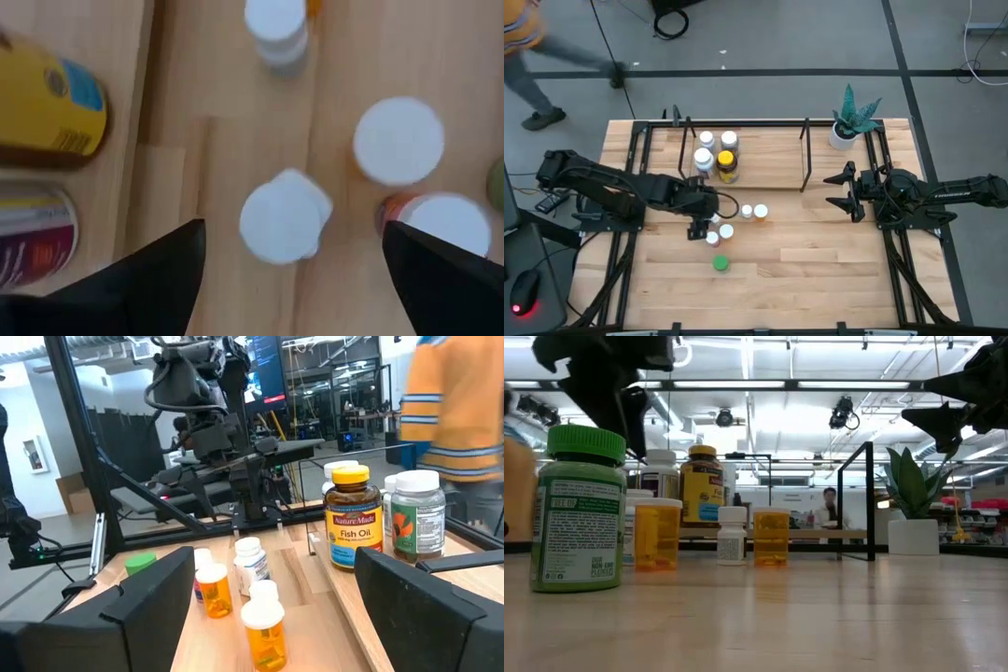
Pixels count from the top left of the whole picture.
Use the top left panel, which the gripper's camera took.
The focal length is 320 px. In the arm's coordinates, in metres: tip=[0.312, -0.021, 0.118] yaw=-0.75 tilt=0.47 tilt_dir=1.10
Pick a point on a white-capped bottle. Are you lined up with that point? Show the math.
White-capped bottle: pixel (284, 216)
Going straight down, the gripper lands at: (306, 231)
Offset right in the image ≈ -0.010 m
Offset up in the image ≈ 0.007 m
Image right, in the arm's axes = (cos(yaw), sin(yaw)) = (cos(-0.75), sin(-0.75)) = (0.732, -0.682)
Image up, in the arm's axes = (-sin(yaw), cos(yaw)) = (0.682, 0.732)
Move = offset right · image right + offset up · image up = -0.010 · (0.732, -0.682) + 0.007 · (0.682, 0.732) = (-0.003, 0.012) m
Target = tip + move = (0.312, -0.021) + (-0.003, 0.012) = (0.309, -0.009) m
Distance to move = √((-0.003)² + 0.012²) = 0.012 m
Lined up (within 0.02 m)? 0.012 < 0.02, so yes
